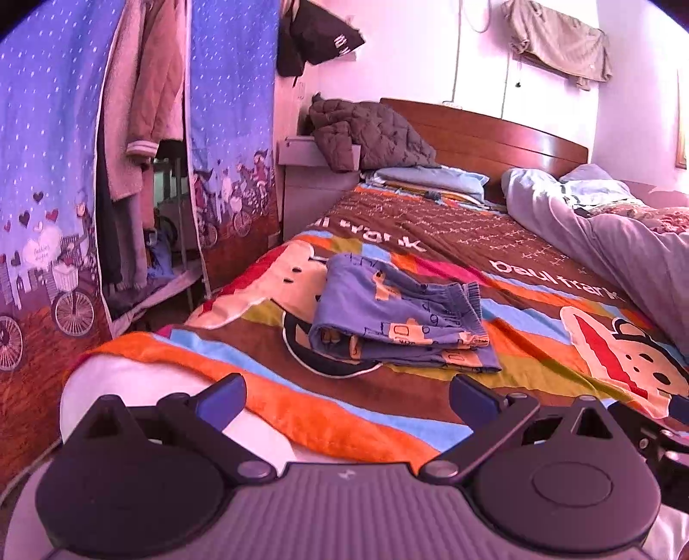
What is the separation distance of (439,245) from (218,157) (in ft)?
2.37

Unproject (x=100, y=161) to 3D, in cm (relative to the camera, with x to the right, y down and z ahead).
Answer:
(-55.5, -30.5, 50.6)

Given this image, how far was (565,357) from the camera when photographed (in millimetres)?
390

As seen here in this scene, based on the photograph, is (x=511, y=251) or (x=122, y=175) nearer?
(x=122, y=175)

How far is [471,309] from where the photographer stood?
0.37 m

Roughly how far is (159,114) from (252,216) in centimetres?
61.5

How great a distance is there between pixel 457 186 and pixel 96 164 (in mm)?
1578

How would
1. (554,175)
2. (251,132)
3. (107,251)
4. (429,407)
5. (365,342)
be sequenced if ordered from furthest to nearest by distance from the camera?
(554,175), (251,132), (107,251), (365,342), (429,407)

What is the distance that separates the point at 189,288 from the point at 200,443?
1152 mm

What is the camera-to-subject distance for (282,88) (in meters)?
1.36

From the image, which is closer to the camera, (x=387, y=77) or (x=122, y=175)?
(x=122, y=175)

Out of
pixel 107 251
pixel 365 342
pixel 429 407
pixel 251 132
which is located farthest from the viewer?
pixel 251 132

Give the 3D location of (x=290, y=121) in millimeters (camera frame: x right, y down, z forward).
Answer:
(-321, -987, 1579)

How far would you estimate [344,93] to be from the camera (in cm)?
184.8

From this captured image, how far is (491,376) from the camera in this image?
0.32 m

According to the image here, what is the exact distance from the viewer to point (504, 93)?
5.340 ft

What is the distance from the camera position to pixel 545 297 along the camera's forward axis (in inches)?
22.93

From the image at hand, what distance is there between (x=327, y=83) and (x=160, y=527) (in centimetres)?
235.0

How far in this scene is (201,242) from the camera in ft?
3.18

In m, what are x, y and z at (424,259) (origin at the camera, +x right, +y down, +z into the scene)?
(0.164, -0.082, 0.670)

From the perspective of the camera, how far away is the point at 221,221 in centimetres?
100.4

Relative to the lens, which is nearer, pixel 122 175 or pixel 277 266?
pixel 277 266

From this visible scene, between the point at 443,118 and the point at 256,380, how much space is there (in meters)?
2.05
